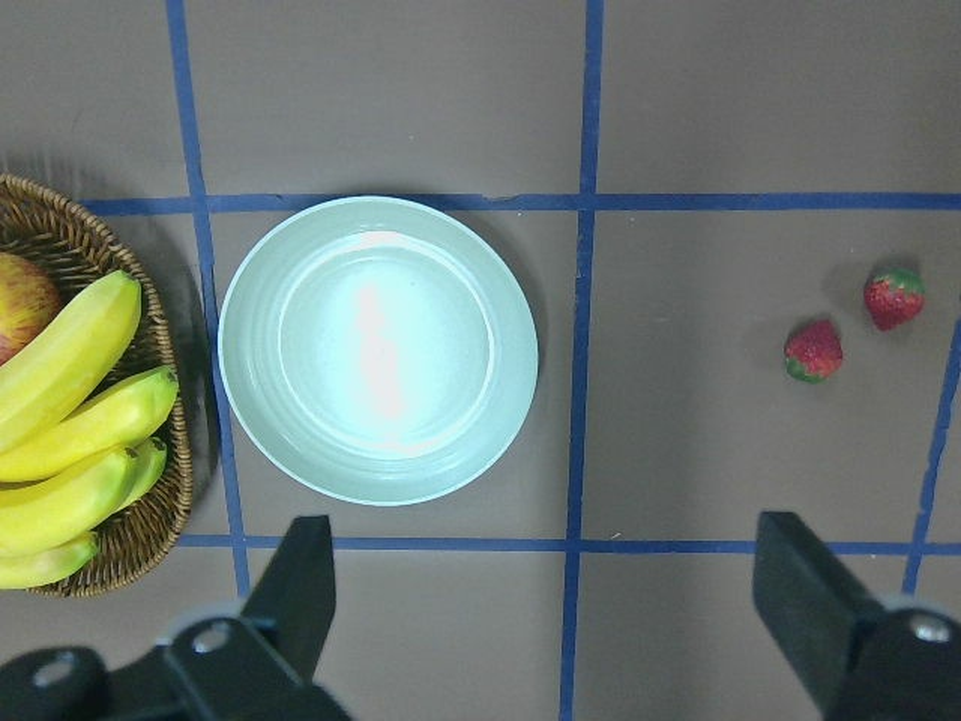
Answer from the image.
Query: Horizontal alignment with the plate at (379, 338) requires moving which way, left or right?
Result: left
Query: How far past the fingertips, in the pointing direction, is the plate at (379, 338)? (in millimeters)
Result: 288 millimeters
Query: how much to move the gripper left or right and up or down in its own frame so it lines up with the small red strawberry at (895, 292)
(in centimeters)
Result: 22.0 centimeters to the right / 2.4 centimeters up
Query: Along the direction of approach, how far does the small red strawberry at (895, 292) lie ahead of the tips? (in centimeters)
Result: 26.9 centimeters
